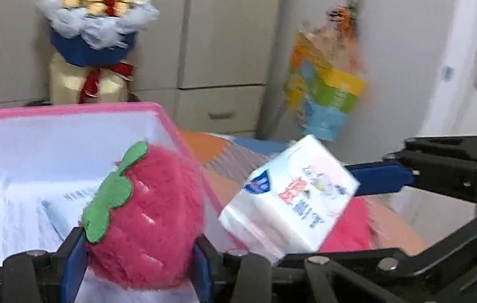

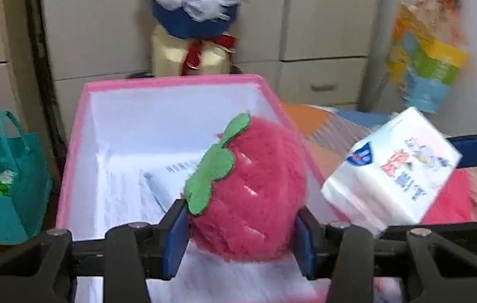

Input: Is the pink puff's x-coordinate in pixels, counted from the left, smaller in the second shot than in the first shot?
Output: no
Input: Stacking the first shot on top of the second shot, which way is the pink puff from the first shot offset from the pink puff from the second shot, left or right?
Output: left
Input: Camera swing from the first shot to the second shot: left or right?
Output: left
